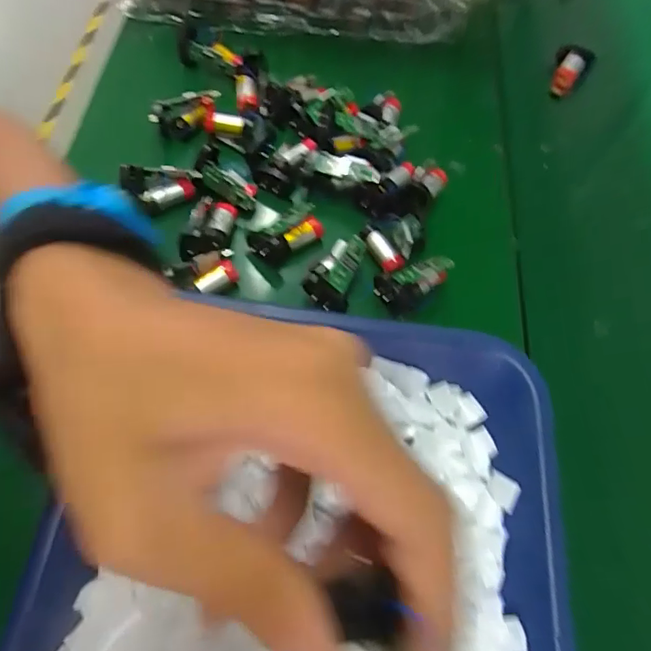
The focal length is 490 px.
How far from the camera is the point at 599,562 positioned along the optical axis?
0.524 meters

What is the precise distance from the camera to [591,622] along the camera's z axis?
1.618ft

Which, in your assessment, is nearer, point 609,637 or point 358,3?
point 358,3

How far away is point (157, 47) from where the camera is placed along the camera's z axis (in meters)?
0.453

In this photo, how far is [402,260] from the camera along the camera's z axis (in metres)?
0.332

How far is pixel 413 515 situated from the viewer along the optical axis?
10.6cm

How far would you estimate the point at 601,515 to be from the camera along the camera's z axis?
0.544 meters

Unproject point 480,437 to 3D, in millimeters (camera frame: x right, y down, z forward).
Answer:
(91, 66, 294)

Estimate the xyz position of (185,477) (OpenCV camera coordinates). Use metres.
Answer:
(-0.034, 0.036, 0.117)

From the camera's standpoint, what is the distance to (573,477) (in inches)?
22.19

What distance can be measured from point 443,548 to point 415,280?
0.232m

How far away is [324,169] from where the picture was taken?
1.142 feet

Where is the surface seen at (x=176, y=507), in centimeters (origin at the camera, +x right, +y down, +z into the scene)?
(-3.5, 4.3, 11.5)

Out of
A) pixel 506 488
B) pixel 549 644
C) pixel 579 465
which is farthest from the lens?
pixel 579 465

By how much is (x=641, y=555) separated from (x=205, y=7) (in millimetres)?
676

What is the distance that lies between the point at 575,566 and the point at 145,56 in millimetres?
673

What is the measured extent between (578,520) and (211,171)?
1.717 ft

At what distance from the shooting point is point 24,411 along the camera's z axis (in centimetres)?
17.5

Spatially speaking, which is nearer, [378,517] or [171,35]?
[378,517]

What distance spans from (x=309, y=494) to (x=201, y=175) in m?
0.251

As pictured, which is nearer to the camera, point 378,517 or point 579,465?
point 378,517

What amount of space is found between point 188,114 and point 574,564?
574 millimetres

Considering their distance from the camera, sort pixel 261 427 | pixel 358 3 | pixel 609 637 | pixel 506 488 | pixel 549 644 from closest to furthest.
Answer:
pixel 261 427 < pixel 549 644 < pixel 506 488 < pixel 358 3 < pixel 609 637
